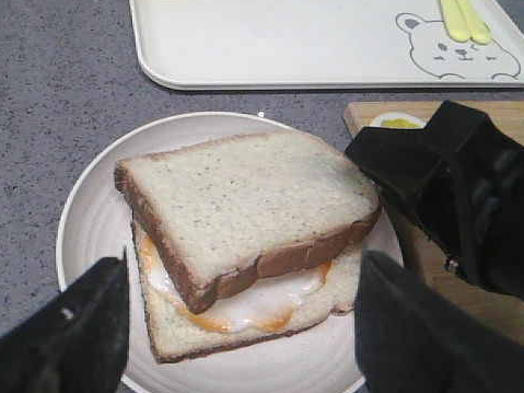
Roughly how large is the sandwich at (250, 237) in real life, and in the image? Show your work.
Actual size: about 14.0 cm
Opposite edges: (138, 262), (378, 209)
Apparent size = sqrt((378 - 138)^2 + (262 - 209)^2) = 246 px
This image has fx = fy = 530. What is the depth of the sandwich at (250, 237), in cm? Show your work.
Depth = focal length * actual size / apparent size = 530 * 14.0 / 246 = 30.2 cm
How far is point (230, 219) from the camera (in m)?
0.286
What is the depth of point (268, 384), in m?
0.282
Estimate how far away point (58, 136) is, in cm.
36.3
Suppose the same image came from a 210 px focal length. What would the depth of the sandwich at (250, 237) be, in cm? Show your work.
Depth = focal length * actual size / apparent size = 210 * 14.0 / 246 = 12.0 cm
